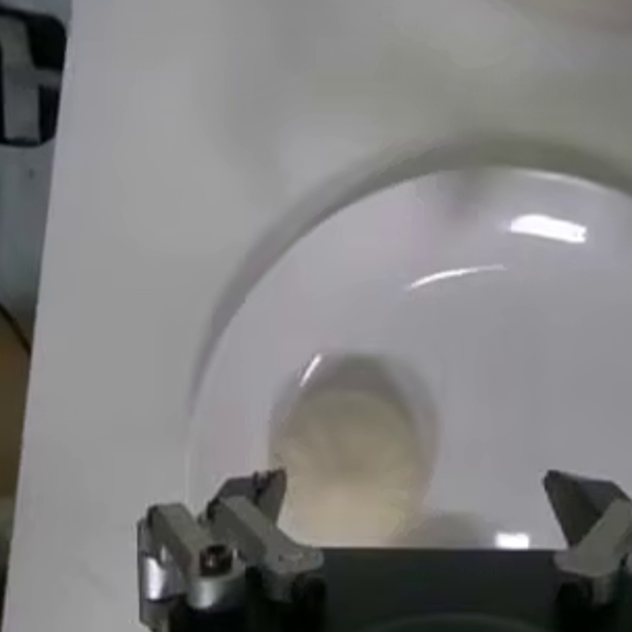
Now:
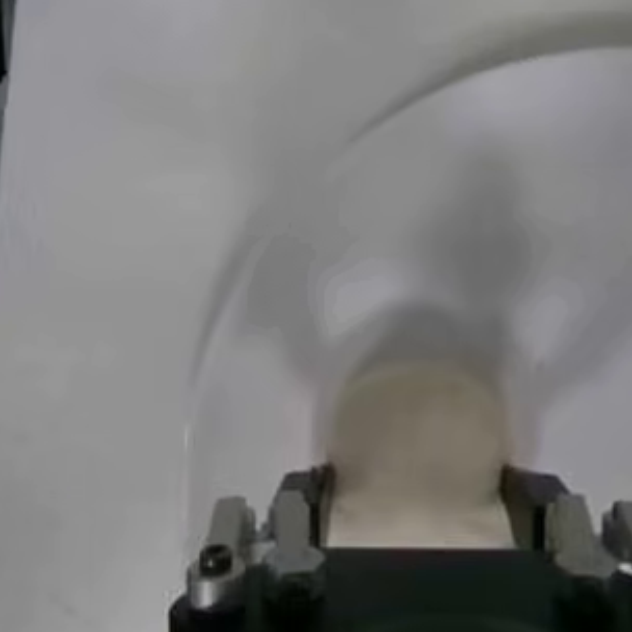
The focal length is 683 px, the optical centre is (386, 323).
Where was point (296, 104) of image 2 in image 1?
[263, 207]
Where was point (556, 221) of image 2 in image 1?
[449, 292]
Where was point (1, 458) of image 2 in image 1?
[42, 470]
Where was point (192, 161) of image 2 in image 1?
[187, 248]
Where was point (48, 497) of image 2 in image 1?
[78, 499]
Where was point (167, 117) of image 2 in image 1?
[168, 216]
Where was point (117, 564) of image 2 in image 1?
[130, 548]
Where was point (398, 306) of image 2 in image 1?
[337, 354]
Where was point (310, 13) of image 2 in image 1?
[273, 142]
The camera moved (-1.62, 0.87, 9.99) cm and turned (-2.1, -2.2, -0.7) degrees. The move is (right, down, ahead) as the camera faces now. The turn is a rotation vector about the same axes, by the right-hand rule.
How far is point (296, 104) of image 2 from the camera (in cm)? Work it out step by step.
In image 1: (263, 207)
Lens distortion: small
With the camera's turn undone = (263, 207) rotated by (2.1, 2.2, 0.7) degrees = (291, 181)
Parallax in y = 181 - 104 = 77 px
Pixels from centre = 181 - 323 = -142 px
Depth = (focal length × move down - pixels from centre × move ahead) / parallax = (683 × 0.87 - (-142) × 9.99) / 77 = (594.21 - (-1418.58)) / 77 = 2012.79 / 77 = 26.1 cm
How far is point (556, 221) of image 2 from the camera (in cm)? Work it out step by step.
In image 1: (449, 292)
Lens distortion: small
With the camera's turn undone = (449, 292) rotated by (2.1, 2.2, 0.7) degrees = (476, 268)
Parallax in x = 476 - 556 = -80 px
Pixels from centre = 476 - 386 = 90 px
Depth = (focal length × move right - pixels from centre × move ahead) / parallax = (683 × (-1.62) - 90 × 9.99) / (-80) = (-1106.46 - 899.1) / (-80) = -2005.56 / (-80) = 25.1 cm
